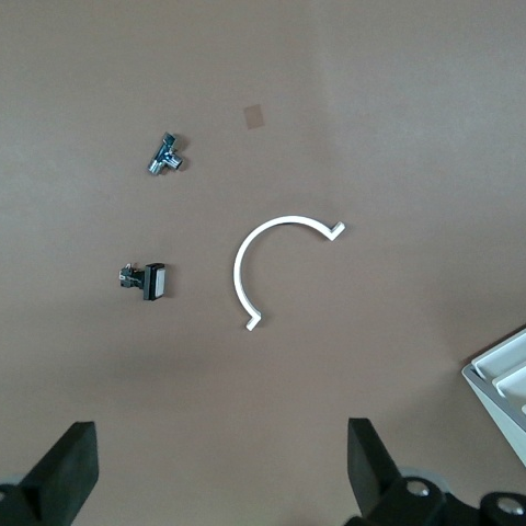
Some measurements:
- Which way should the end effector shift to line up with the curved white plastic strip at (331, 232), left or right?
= right
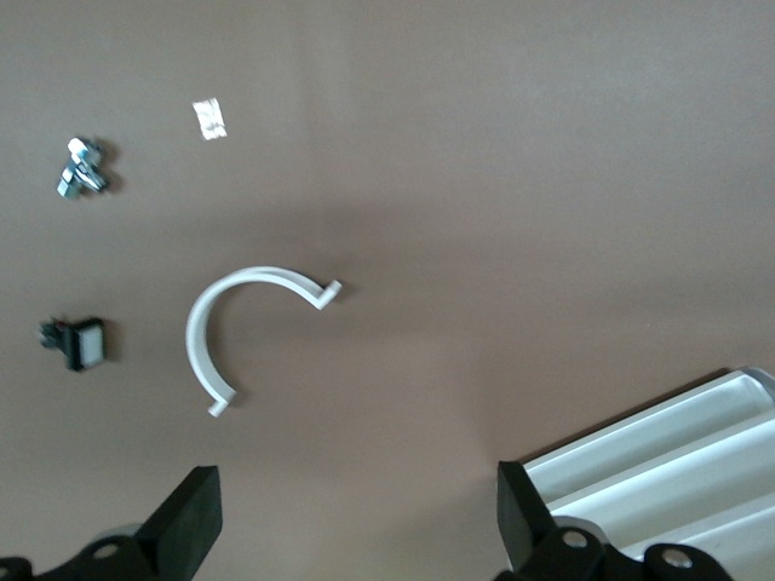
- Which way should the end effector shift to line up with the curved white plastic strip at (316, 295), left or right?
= left
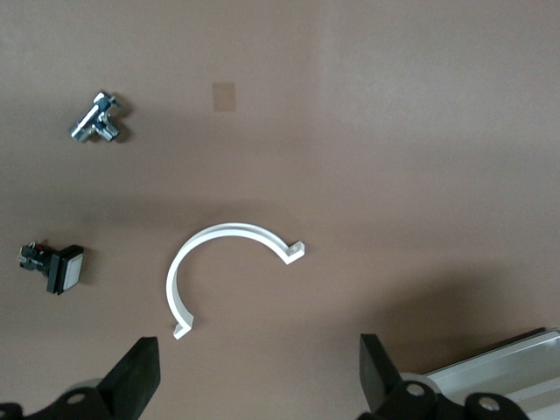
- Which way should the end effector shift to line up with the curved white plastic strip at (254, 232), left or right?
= left
